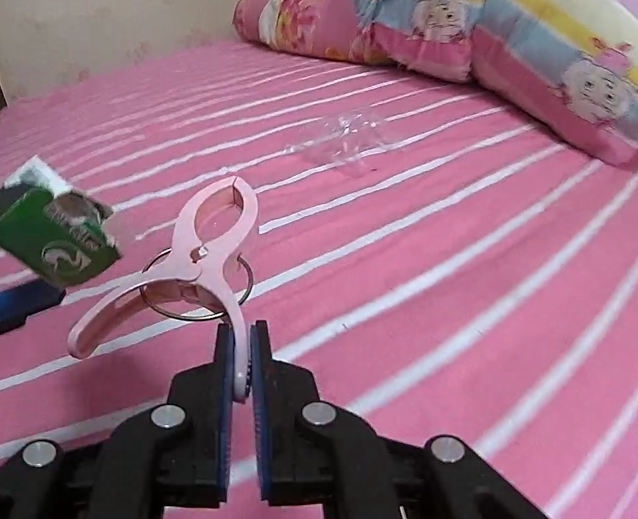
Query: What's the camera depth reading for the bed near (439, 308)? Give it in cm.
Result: 29.3
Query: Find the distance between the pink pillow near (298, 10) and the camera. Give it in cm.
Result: 87.2
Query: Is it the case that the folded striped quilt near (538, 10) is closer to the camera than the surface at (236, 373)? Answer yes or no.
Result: No
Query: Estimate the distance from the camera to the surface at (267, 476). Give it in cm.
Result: 6.6
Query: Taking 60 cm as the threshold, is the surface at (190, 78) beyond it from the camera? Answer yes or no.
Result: Yes
